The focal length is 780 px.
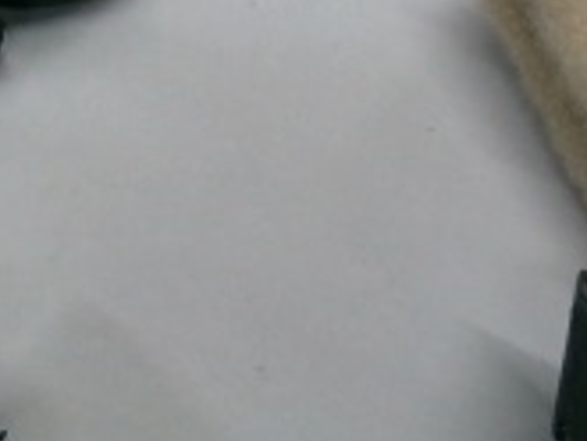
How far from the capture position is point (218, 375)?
106 mm

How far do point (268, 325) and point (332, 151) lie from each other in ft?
0.109

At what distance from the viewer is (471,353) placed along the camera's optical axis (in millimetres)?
113

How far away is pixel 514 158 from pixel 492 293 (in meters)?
0.026

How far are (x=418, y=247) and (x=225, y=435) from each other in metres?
0.042

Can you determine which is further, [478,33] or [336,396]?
[478,33]

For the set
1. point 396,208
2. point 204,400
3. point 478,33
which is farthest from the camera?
point 478,33

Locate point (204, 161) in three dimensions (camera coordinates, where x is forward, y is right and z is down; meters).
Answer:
(0.125, -0.015, -0.009)

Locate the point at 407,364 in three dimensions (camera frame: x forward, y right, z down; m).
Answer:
(0.111, 0.016, 0.021)

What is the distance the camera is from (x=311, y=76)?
0.138 m

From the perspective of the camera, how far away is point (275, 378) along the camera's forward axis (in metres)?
0.107

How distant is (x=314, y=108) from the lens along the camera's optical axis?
13.4 cm

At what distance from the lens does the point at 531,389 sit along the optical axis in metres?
0.111

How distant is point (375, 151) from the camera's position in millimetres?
130

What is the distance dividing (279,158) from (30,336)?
0.049 m

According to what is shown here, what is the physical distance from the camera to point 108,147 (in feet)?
0.411

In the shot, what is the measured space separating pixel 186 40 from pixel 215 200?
0.114 ft

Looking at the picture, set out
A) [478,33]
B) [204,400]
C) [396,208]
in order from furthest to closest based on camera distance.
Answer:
[478,33] > [396,208] > [204,400]

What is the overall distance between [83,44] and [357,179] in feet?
0.179

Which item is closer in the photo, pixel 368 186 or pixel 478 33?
pixel 368 186

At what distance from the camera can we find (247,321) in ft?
0.364

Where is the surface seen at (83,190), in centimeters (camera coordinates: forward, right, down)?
(12.0, -3.3, -0.5)

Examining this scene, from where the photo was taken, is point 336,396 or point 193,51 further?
point 193,51
